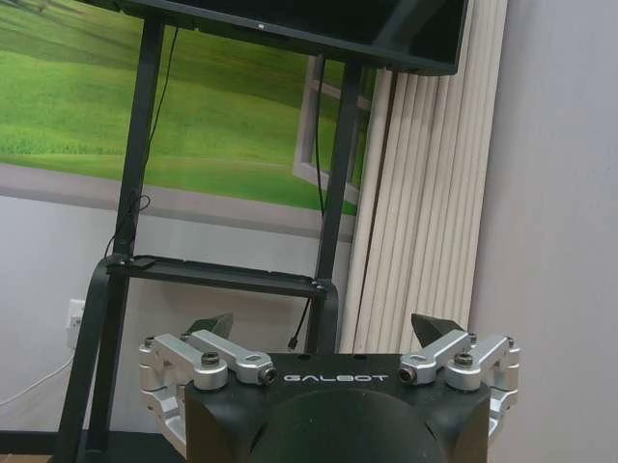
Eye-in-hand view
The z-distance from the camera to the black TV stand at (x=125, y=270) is 782 mm.
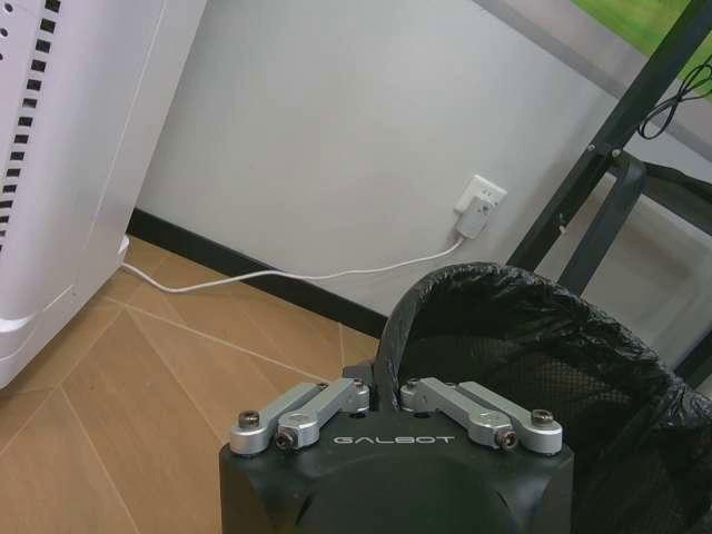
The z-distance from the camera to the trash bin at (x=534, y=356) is 290 mm.
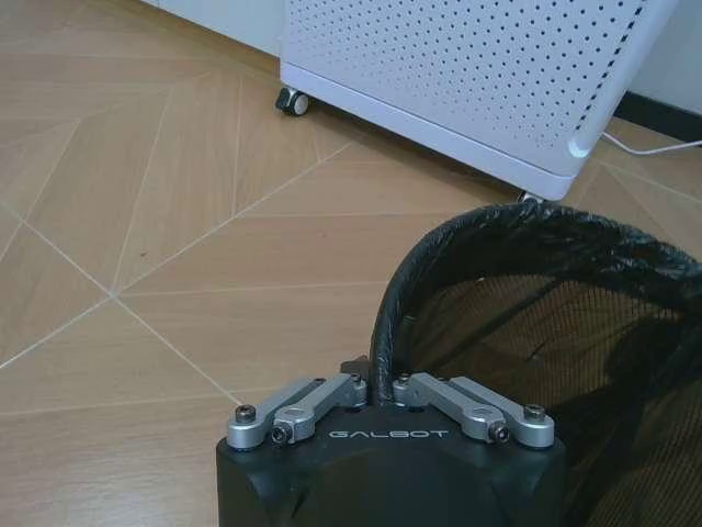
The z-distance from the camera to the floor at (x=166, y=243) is 596 mm.
